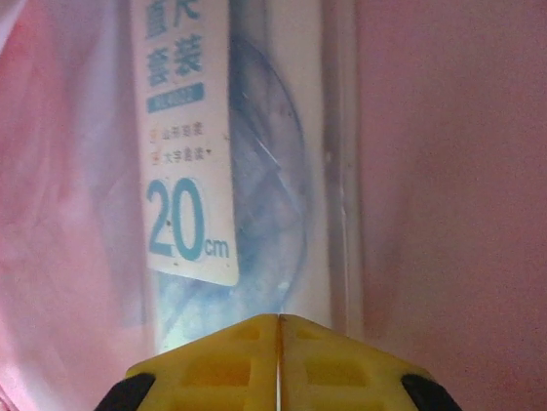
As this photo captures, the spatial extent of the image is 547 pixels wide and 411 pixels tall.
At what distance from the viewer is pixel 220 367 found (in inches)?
2.90

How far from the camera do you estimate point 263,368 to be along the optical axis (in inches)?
2.63

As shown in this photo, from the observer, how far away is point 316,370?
7.3 cm

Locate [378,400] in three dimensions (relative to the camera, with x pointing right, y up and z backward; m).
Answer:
(0.016, -0.030, -0.059)

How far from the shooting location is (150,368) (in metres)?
0.067

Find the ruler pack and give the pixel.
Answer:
(191, 156)

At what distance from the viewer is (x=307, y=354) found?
72mm

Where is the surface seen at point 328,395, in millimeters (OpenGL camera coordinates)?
(9, -30, -60)

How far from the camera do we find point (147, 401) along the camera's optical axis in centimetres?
5.7

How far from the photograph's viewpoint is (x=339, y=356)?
7.3cm

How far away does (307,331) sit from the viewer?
0.082 m
